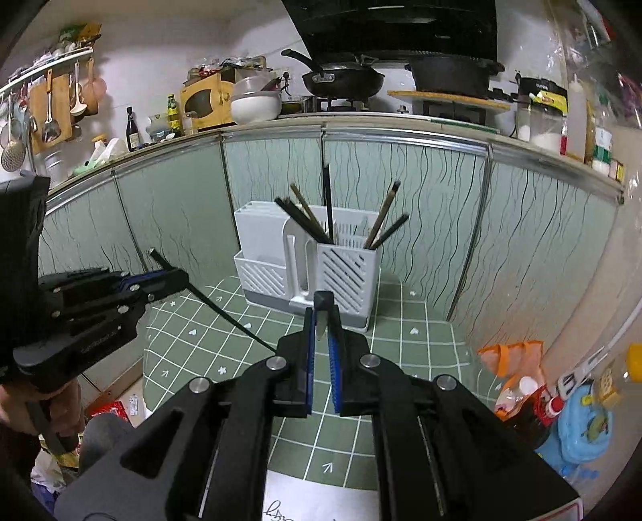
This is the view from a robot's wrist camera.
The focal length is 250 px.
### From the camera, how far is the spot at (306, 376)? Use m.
I'd estimate 0.071 m.

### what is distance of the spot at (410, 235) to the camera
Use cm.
64.6 cm.

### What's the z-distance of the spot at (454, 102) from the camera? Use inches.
About 23.1 in from the camera.

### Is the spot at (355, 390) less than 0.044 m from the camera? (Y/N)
N

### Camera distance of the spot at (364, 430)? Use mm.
About 255 mm.

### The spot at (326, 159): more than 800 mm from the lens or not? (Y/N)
N

